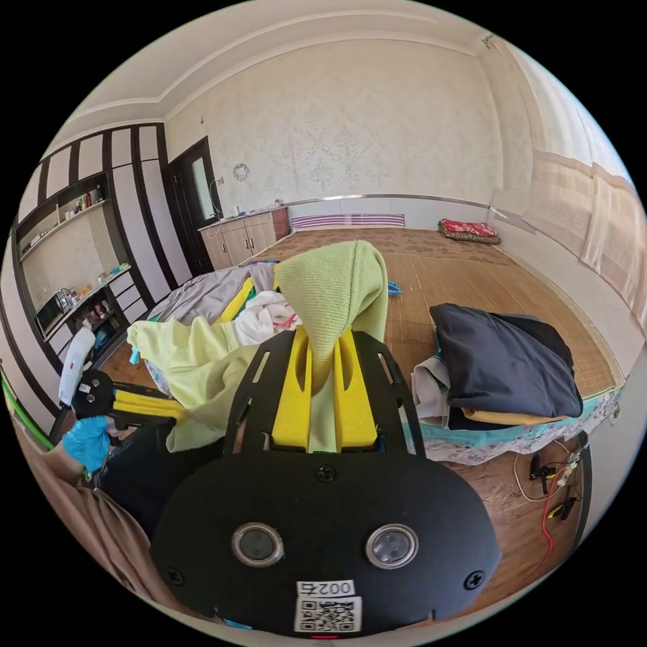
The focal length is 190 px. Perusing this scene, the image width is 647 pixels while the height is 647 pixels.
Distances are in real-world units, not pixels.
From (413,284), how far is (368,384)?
880 millimetres

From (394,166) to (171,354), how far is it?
2557mm

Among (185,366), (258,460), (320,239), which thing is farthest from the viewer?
(320,239)

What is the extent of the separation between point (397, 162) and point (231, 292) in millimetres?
2245

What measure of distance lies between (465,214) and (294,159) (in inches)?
86.81

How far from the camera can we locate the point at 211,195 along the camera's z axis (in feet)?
7.533

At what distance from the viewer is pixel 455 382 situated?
281 mm

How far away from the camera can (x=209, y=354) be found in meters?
0.505

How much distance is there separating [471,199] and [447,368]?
8.114ft

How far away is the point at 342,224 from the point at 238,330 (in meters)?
2.108

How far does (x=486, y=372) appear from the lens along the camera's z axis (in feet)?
0.833

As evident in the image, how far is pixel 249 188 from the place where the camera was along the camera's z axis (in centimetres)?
214.6

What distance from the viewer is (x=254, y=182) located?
2.079 metres

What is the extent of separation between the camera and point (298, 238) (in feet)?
6.423

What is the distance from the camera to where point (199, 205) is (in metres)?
2.462

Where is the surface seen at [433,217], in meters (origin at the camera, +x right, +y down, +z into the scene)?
(1.289, -1.304, 1.823)

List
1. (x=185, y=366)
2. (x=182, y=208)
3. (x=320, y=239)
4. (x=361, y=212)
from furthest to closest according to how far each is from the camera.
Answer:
(x=182, y=208) > (x=361, y=212) > (x=320, y=239) > (x=185, y=366)

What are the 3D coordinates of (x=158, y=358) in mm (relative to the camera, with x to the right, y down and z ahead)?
(-652, 123, 557)

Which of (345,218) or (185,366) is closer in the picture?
(185,366)

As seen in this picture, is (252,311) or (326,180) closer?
(252,311)

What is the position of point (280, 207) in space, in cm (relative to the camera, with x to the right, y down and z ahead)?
(-56.4, -147.6, 204.9)

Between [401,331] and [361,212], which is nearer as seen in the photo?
[401,331]

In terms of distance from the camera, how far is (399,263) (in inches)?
41.84
